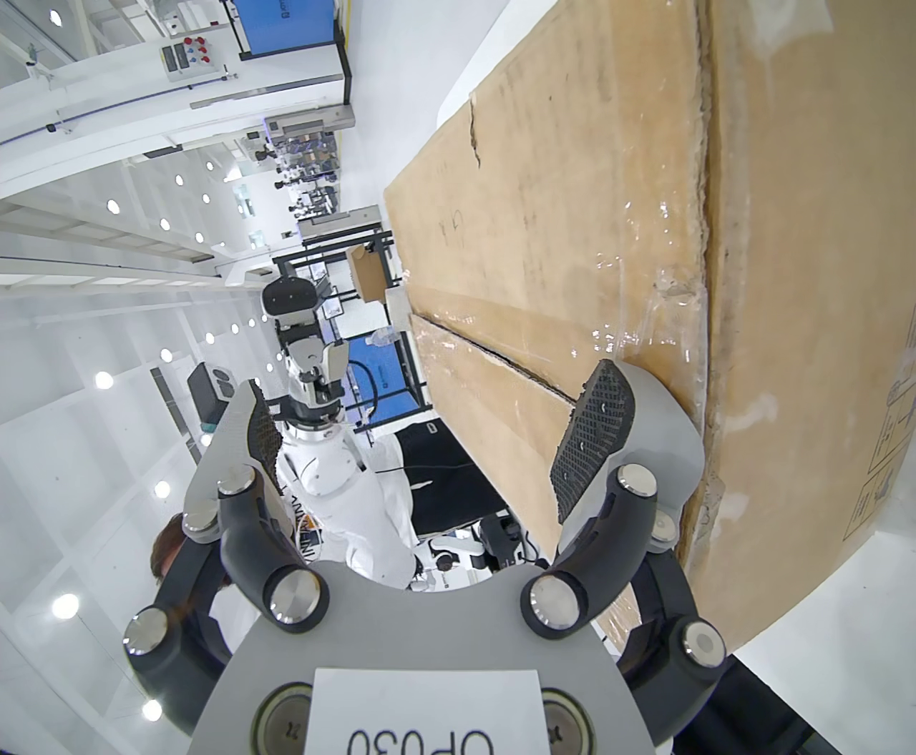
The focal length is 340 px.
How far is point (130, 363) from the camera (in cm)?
455.2
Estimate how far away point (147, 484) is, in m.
4.49
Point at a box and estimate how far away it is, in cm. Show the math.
Location: (367, 274)
Edge pixels: (360, 244), (374, 300)
Size in pixels = sqrt((374 - 360)^2 + (300 - 244)^2) = 58 px
Real size: about 22.4 cm
Depth = focal length * real size / size in pixels = 340 * 22.4 / 58 = 131.3 cm
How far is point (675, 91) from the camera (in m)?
0.06
